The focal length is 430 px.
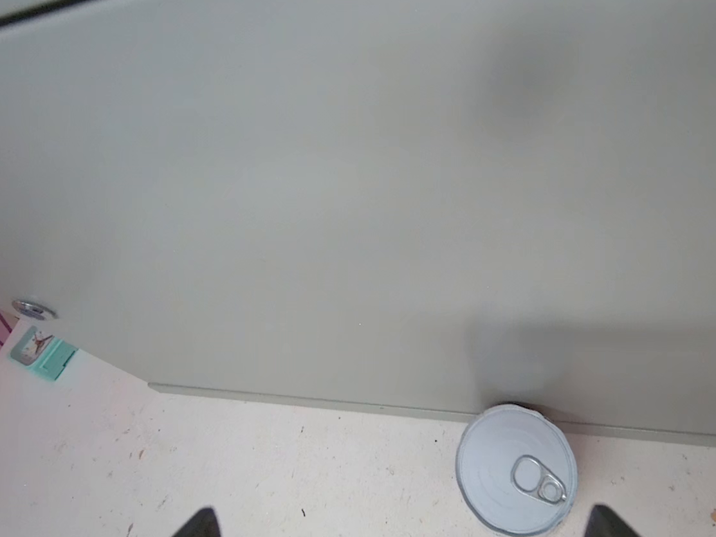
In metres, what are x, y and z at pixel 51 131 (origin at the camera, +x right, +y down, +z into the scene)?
(-0.102, -0.043, 0.157)

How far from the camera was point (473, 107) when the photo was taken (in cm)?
11.0

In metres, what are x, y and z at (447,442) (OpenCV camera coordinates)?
(0.073, 0.133, 0.342)

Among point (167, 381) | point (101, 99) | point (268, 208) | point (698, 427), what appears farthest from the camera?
point (167, 381)

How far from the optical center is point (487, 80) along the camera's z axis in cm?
10.3

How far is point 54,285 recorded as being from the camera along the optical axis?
280 millimetres

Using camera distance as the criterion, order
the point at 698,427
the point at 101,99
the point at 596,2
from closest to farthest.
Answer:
the point at 596,2, the point at 101,99, the point at 698,427

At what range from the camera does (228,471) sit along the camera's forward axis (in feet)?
1.31

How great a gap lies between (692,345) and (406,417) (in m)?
0.23

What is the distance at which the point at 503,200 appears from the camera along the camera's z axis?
0.441ft

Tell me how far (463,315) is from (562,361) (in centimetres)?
6.8

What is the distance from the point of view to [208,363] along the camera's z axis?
360 mm

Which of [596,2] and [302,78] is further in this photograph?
[302,78]

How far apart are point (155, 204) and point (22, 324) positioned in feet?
1.93

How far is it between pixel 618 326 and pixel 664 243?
5.9 cm

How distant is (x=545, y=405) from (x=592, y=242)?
17.6 centimetres

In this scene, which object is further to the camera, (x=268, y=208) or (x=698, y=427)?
(x=698, y=427)

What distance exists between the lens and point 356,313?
22.5 centimetres

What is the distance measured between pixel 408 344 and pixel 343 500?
0.18 metres

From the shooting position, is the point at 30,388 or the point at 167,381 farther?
the point at 30,388

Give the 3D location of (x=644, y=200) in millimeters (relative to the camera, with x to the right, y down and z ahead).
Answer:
(85, -19, 121)

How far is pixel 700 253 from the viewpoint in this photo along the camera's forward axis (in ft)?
0.44

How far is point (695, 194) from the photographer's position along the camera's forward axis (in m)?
0.12
